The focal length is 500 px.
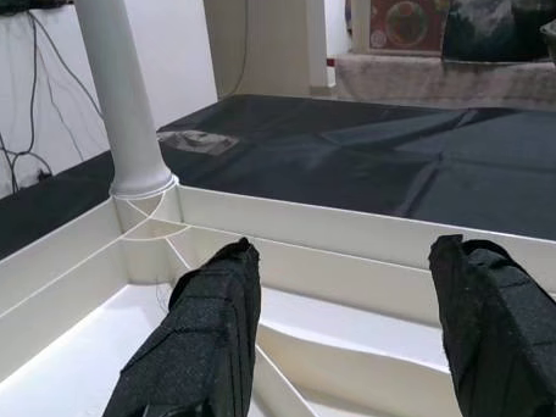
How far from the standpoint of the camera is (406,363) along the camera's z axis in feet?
0.67

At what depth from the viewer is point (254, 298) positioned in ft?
0.31

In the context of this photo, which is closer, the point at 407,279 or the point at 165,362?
the point at 165,362

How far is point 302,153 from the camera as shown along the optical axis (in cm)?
51.2

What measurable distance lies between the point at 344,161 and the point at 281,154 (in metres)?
0.07

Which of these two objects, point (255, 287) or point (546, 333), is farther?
point (255, 287)

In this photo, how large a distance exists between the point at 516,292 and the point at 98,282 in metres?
0.27

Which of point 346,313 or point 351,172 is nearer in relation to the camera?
point 346,313

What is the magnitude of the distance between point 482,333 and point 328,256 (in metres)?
0.21

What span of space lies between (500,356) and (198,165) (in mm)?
460

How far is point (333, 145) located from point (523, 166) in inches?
7.44

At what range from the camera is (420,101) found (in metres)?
1.01

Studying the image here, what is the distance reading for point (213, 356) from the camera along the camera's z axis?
67 mm

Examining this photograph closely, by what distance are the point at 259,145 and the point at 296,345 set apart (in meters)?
0.35

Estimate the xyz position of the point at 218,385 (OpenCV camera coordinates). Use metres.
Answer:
(-0.008, 0.023, 0.065)

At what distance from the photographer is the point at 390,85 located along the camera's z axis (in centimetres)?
103.1

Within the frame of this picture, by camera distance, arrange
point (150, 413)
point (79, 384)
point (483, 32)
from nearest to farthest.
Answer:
point (150, 413)
point (79, 384)
point (483, 32)

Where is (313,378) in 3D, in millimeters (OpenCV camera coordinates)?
(17, 78, 226)

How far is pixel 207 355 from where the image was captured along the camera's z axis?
67 mm

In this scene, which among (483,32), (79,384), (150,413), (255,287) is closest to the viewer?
(150,413)

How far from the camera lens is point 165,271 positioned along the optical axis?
319mm

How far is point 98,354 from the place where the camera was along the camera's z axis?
0.858 feet

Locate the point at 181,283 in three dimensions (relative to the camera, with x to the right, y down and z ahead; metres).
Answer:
(-0.020, 0.016, 0.104)
